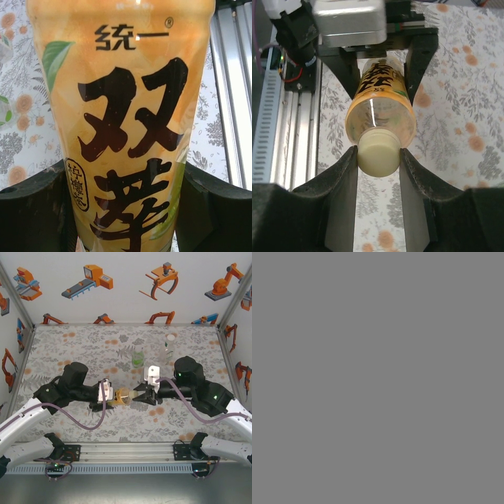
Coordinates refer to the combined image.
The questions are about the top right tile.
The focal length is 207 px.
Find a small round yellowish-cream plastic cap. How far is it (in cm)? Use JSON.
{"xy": [378, 152], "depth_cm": 13.8}
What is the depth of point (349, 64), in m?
0.209
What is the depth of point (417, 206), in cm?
8.0
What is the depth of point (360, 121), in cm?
16.7
